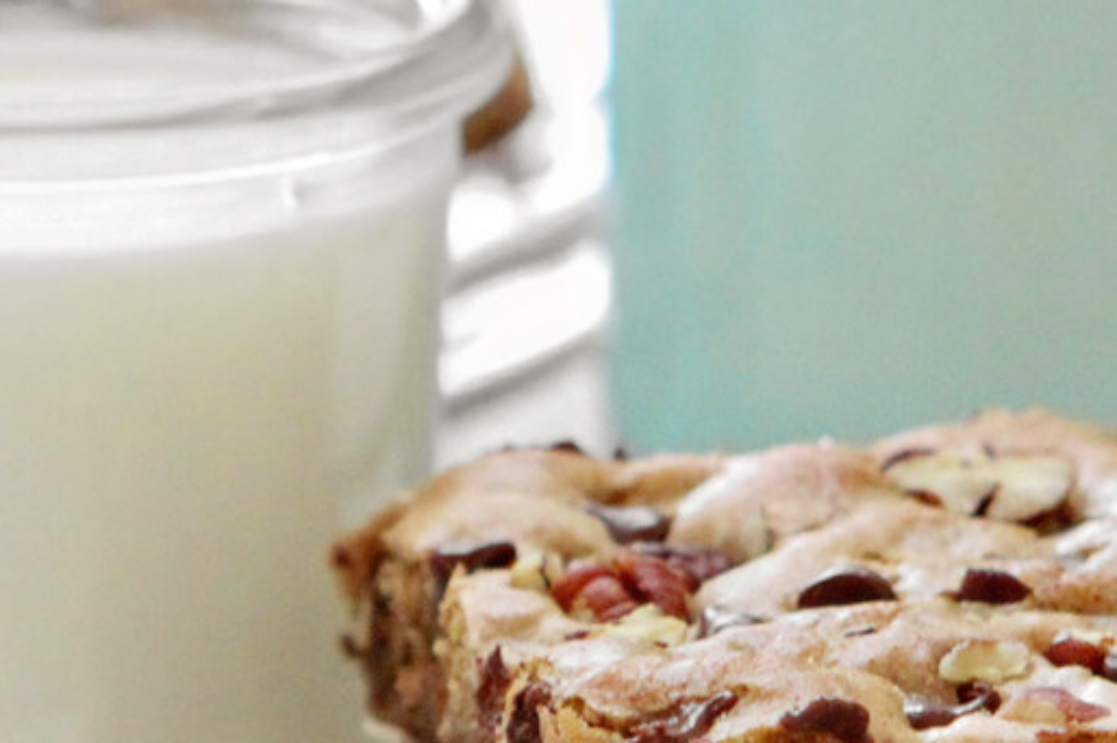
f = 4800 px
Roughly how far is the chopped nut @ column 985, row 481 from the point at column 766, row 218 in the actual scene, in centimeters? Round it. Approximately 7 cm
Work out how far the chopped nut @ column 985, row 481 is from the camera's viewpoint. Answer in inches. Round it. Approximately 13 in
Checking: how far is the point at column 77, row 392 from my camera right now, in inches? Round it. Approximately 13 in
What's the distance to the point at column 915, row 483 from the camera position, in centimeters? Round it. Approximately 33 cm
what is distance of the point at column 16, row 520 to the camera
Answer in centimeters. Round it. Approximately 33 cm
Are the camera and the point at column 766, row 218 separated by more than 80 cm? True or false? False
